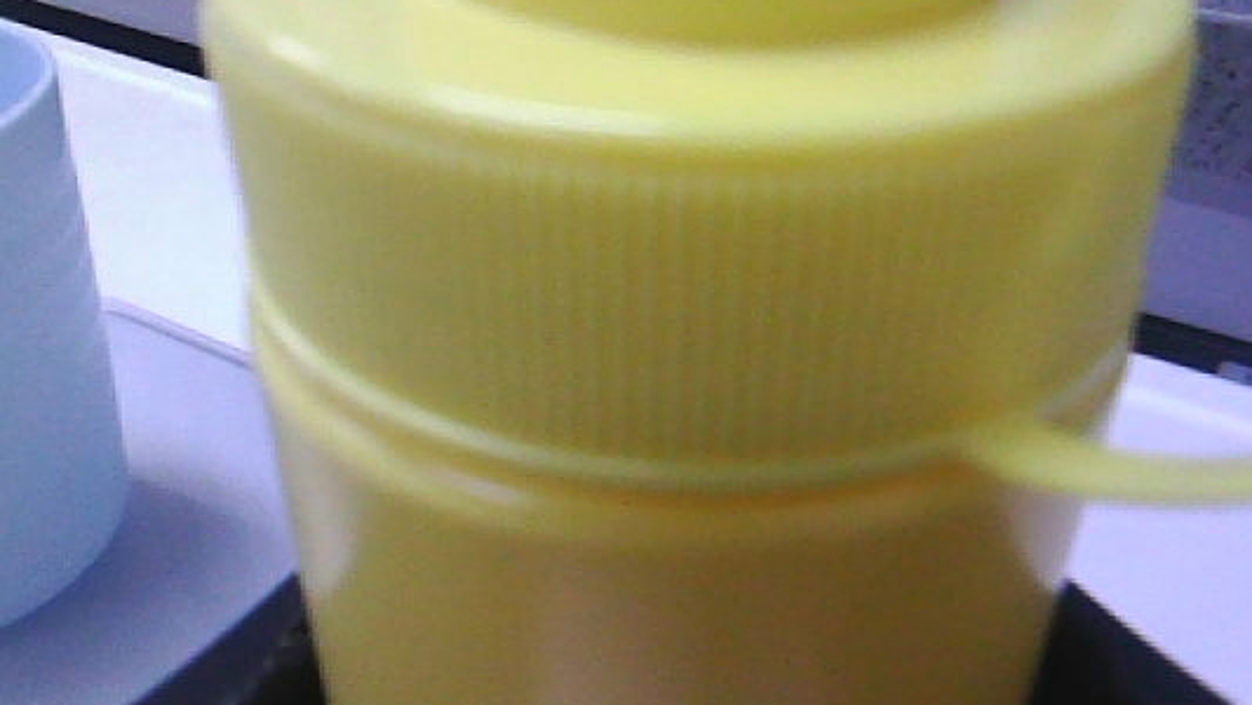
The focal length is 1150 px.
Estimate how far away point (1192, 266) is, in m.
0.314
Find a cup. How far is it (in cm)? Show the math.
Location: (27, 473)
Edge pixels: (25, 36), (25, 612)
Size in pixels = 612 - 36 = 576 px
Actual size ≈ 9.2 cm
Depth = focal length · actual size / size in pixels = 1150 · 9.2 / 576 = 18.4 cm
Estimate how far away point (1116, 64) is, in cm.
6.6
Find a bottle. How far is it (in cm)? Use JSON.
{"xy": [705, 132], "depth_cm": 5.2}
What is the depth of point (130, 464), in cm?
22.7
